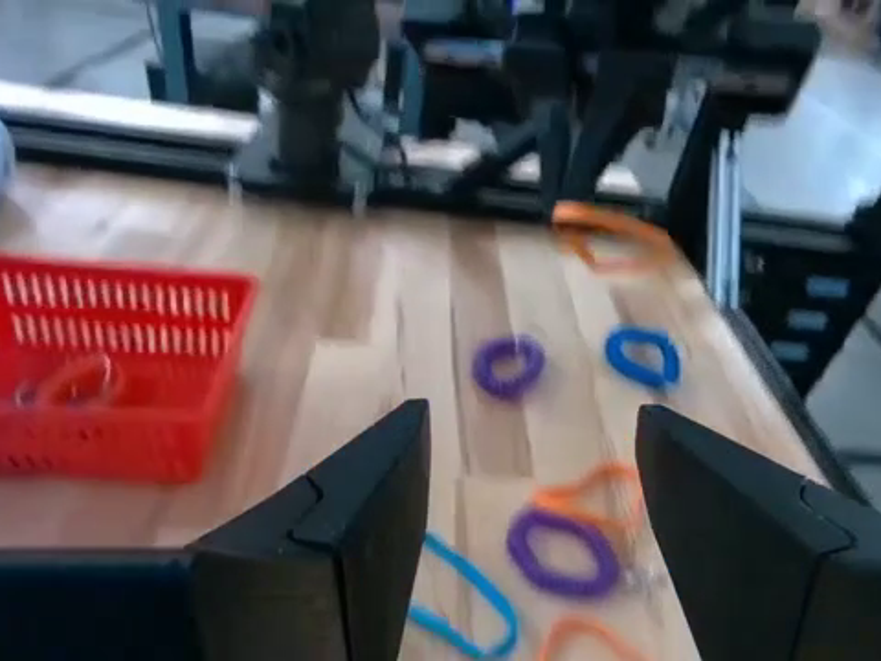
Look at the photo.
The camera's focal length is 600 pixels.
Input: Give me the depth of the purple coil near (569,586). I need it in millimeters.
Output: 270 mm
Input: How much space is there between your fingertips and the red basket near (10,314), in millimeters?
Output: 347 mm
Input: Does pointing the jaws straight at the purple coil near (569,586) require an upward or a downward shift in the gripper camera image?
Output: down
Input: The purple coil near (569,586) sideways from the fingers: how far, in millimeters?
Output: right by 30 mm
